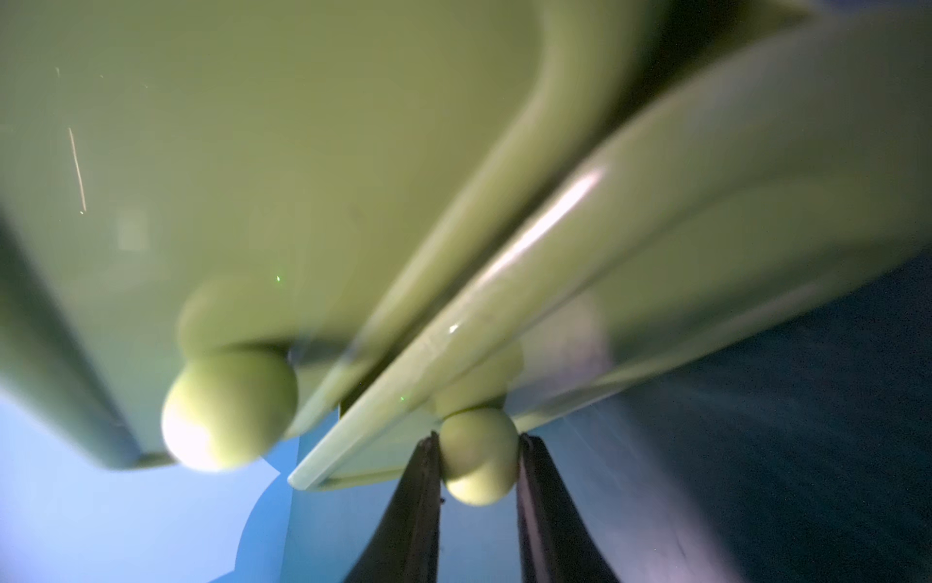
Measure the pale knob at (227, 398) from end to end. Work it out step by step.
True span ~ 2.0 cm
Opposite edges: (218, 352), (241, 465)
Span in the image = sqrt((241 - 218)**2 + (465 - 352)**2) = 115 px
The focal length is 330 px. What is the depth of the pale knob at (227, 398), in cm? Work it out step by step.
Depth = focal length * true span / span in the image = 330 * 2.0 / 115 = 5.7 cm
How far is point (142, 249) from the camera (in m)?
0.041
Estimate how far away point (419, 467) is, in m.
0.085
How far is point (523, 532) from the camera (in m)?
0.075
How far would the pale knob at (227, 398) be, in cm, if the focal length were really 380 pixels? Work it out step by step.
Depth = focal length * true span / span in the image = 380 * 2.0 / 115 = 6.6 cm
